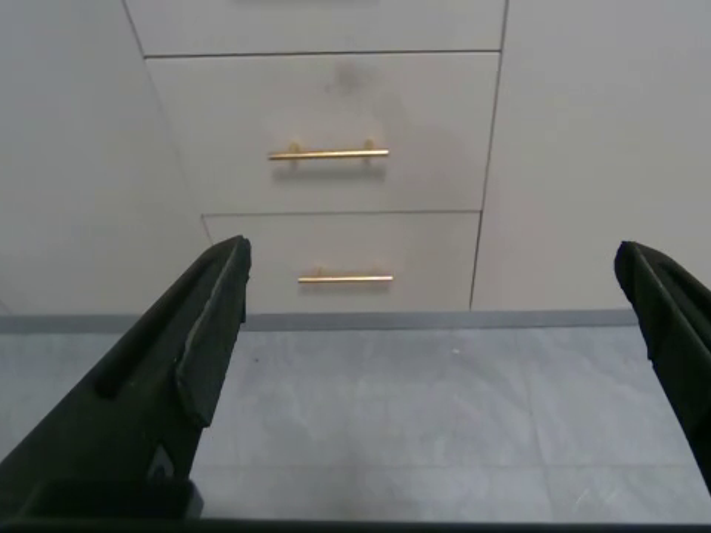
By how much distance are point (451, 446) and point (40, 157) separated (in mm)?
684

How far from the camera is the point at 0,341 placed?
947 millimetres

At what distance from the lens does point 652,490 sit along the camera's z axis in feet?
2.161

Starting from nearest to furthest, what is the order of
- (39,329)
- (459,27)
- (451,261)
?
(459,27), (451,261), (39,329)

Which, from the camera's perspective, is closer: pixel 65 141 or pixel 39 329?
pixel 65 141

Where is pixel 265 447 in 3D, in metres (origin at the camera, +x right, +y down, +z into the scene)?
(-0.136, 0.278, 0.761)

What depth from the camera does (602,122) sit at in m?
0.527

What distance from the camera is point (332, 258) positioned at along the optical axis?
713 millimetres

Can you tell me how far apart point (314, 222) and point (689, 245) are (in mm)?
525

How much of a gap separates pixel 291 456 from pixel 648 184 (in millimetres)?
631

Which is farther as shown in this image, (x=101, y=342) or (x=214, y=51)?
(x=101, y=342)

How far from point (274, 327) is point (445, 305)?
0.323 m

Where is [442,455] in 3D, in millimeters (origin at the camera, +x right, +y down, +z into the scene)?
(131, 285, 725)

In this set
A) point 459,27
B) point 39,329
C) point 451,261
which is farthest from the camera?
point 39,329

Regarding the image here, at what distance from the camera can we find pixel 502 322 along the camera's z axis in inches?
33.57

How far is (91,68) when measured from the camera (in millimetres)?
553

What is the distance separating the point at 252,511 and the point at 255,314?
31.7 cm

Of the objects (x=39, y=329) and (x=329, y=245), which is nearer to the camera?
(x=329, y=245)

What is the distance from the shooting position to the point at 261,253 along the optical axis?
0.723 meters

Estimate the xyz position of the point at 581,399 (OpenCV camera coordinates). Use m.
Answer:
(0.366, 0.215, 0.756)

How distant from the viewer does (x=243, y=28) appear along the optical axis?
50.3 cm

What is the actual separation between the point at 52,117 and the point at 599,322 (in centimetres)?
86.4

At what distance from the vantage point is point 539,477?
68.9 cm
